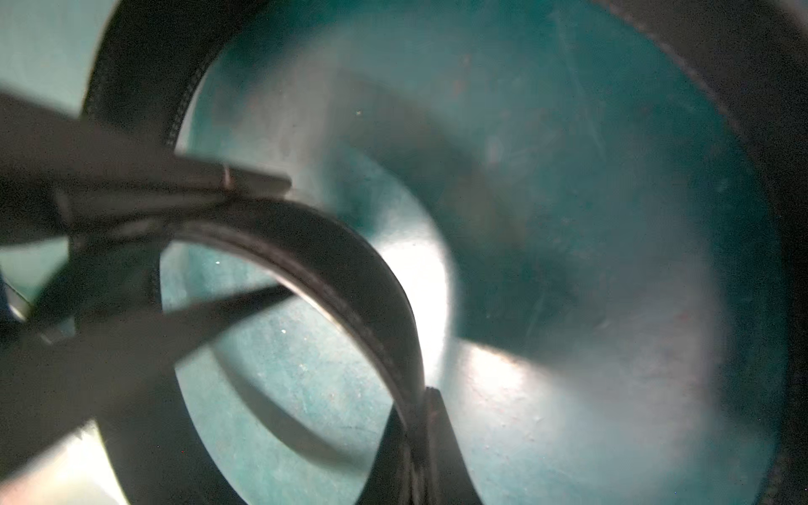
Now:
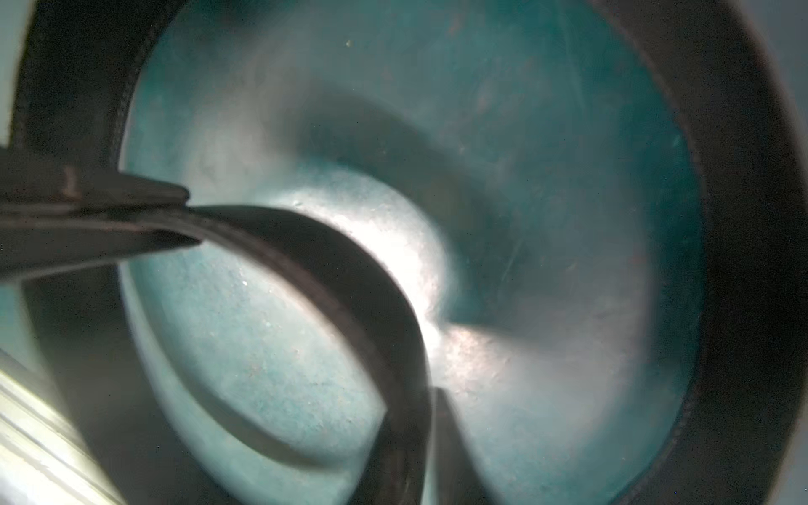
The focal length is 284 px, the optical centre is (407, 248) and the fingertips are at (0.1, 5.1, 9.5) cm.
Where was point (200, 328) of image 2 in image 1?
[249, 368]
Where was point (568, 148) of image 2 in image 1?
[591, 200]
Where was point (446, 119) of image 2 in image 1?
[457, 176]
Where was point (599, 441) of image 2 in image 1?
out of view
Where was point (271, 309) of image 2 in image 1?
[306, 355]
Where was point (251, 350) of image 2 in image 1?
[292, 391]
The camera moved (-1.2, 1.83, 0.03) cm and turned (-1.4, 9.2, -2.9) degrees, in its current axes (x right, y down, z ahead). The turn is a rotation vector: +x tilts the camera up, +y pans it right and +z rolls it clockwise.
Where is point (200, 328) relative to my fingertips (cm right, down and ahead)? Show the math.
In image 1: (249, 368)
Lens distortion: small
Without the rotation = (249, 368) rotated by (1.4, -9.2, 2.9) degrees = (178, 363)
Disparity in y = 363 - 328 = 35 px
Pixels from centre = 363 - 248 = 115 px
Depth = (focal length * move down - pixels from centre * move ahead) / disparity = (284 * 1.83 - 115 * 0.03) / 35 = (519.72 - 3.45) / 35 = 516.27 / 35 = 14.8 cm
Right of the camera ~ -10.9 cm
Down from the camera ~ 3.9 cm
From the fingertips = (right, down, depth) - fingertips = (-10.9, 3.9, 14.8) - (0.1, 5.1, 9.5) = (-11.0, -1.2, 5.3) cm
Between the fingers? no
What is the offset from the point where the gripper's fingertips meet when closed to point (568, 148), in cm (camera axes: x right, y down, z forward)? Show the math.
In image 1: (591, 200)
Lens distortion: small
Without the rotation = (591, 200) rotated by (1.4, -9.2, 2.9) degrees = (535, 205)
Disparity in y = 205 - 148 = 57 px
Pixels from centre = 205 - 248 = -43 px
Depth = (focal length * move down - pixels from centre * move ahead) / disparity = (284 * 1.83 - (-43) * 0.03) / 57 = (519.72 - (-1.29)) / 57 = 521.01 / 57 = 9.1 cm
Right of the camera ~ 5.2 cm
Down from the camera ~ -3.0 cm
From the fingertips = (right, down, depth) - fingertips = (5.2, -3.0, 9.1) - (0.1, 5.1, 9.5) = (5.1, -8.1, -0.4) cm
Between the fingers? no
